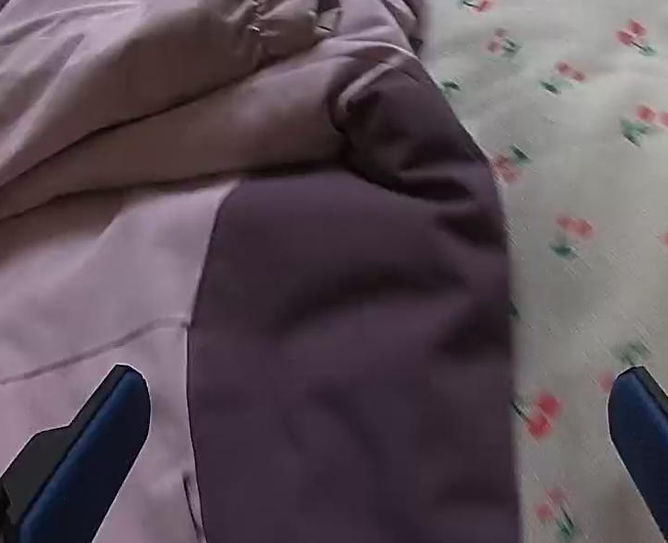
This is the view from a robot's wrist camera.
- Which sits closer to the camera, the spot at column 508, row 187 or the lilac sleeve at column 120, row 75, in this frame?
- the spot at column 508, row 187
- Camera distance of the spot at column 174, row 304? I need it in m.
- ~0.19 m
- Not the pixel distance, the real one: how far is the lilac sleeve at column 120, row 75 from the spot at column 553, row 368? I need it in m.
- ~0.19 m
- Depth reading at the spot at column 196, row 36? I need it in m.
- ~0.19 m
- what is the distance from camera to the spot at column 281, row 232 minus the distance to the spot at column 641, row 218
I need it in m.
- ~0.04 m
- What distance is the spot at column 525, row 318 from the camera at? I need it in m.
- ~0.15 m
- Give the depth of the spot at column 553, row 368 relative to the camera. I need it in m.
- ~0.14 m
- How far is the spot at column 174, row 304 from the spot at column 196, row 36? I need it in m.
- ~0.10 m
